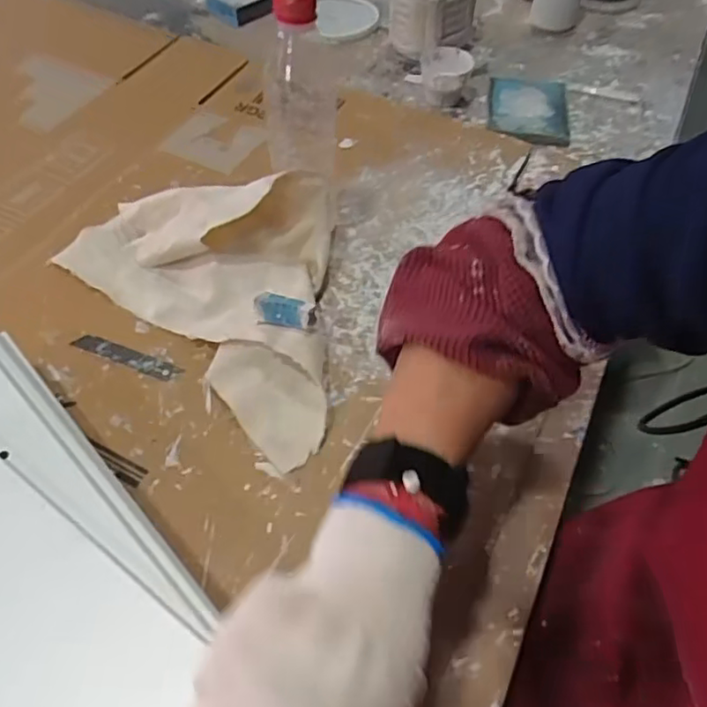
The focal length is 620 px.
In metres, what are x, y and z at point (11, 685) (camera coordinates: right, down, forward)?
(-0.167, 0.162, 0.303)

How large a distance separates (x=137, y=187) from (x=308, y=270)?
229 millimetres

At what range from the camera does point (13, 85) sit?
76.1cm

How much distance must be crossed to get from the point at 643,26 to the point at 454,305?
842 millimetres

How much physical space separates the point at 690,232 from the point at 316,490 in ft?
0.983

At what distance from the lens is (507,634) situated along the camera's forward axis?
1.306 feet

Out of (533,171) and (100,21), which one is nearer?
(533,171)

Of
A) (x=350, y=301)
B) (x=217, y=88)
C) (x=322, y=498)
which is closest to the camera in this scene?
(x=322, y=498)

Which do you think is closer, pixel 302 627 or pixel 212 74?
pixel 302 627

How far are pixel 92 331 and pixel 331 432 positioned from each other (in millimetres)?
230

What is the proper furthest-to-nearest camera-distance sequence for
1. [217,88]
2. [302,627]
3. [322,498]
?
1. [217,88]
2. [322,498]
3. [302,627]

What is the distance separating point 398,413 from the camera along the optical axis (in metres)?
0.303

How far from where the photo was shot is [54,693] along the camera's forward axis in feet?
1.005

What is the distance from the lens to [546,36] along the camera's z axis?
0.883 meters

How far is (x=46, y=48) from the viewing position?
0.755 meters

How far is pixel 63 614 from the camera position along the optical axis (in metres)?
0.326

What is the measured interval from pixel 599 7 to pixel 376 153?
480 mm

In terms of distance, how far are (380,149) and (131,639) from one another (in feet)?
1.826

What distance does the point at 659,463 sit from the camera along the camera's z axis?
1.326 m

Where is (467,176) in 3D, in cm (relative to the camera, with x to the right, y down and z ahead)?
(12.4, -19.2, 67.4)

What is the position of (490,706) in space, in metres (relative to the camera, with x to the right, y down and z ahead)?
(0.083, 0.213, 0.374)

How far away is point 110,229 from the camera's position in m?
0.602

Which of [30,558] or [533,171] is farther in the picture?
[533,171]
